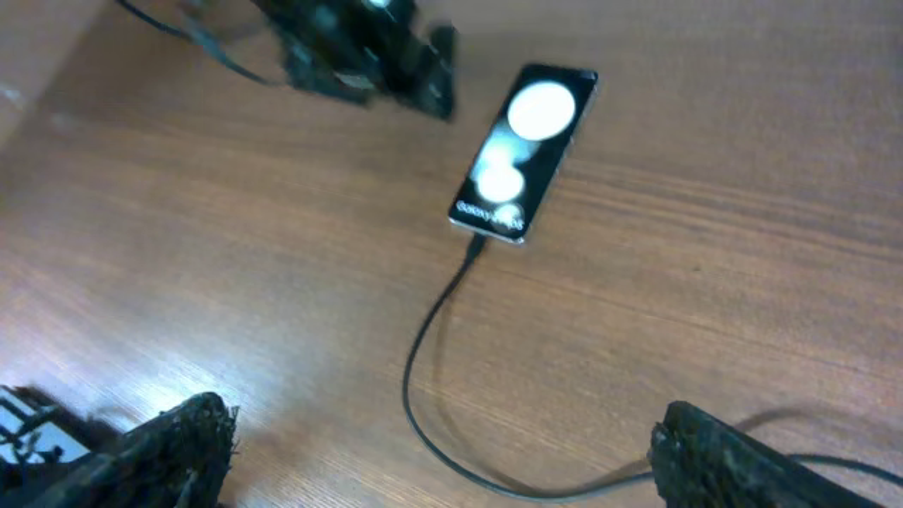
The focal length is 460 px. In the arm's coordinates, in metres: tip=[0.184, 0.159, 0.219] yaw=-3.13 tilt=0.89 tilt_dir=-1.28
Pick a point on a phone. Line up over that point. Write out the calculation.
Phone: pixel (518, 157)
Going straight down, the gripper lands at: (565, 444)
Error right in the picture ≈ -0.016 m
Error up in the picture ≈ 0.221 m
Picture right, in the arm's axes = (cos(yaw), sin(yaw)) = (cos(-3.13), sin(-3.13)) = (-1.000, -0.012)
Picture up, in the arm's axes = (-sin(yaw), cos(yaw)) = (0.012, -1.000)
Move = error right × picture right + error up × picture up = -0.016 × (-1.000, -0.012) + 0.221 × (0.012, -1.000) = (0.019, -0.221) m
Goal = tip + move = (0.184, 0.159) + (0.019, -0.221) = (0.203, -0.062) m
Distance to move = √(0.019² + (-0.221)²) = 0.222 m
Lined up to begin with (within 0.02 m)? 0.222 ≥ 0.02, so no
